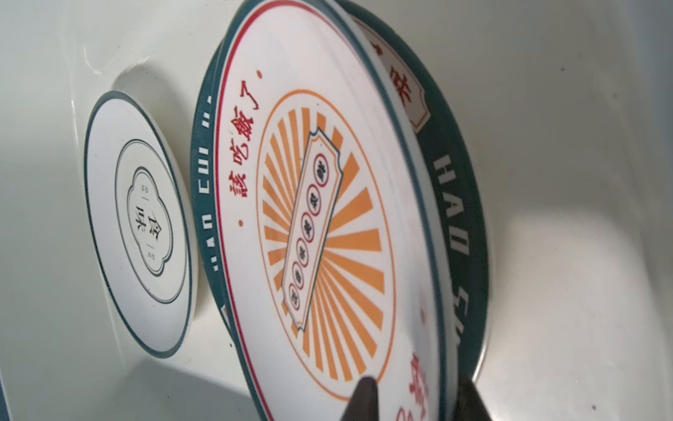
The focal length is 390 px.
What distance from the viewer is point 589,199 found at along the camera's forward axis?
10.0 centimetres

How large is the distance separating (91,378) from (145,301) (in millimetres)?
111

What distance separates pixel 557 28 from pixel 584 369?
0.311ft

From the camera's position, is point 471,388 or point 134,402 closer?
point 471,388

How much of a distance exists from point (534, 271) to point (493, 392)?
0.166 feet

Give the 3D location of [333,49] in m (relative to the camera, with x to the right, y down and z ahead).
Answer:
(0.000, -0.046, 0.115)

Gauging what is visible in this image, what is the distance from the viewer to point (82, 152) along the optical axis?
0.378 meters

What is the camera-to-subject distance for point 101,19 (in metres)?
0.260

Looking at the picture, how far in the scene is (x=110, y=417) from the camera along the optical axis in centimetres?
40.1

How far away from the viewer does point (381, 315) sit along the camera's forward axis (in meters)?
0.128

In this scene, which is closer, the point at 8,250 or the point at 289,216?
the point at 289,216

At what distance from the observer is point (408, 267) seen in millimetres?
109

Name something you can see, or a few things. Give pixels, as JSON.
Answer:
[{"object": "teal plate", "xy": [469, 196]}]

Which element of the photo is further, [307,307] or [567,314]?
[307,307]

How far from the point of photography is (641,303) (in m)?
0.095

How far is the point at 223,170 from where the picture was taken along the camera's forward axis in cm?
20.8

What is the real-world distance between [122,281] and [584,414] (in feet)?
1.166

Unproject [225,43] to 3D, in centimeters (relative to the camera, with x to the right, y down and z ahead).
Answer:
(-4.4, -6.5, 16.6)
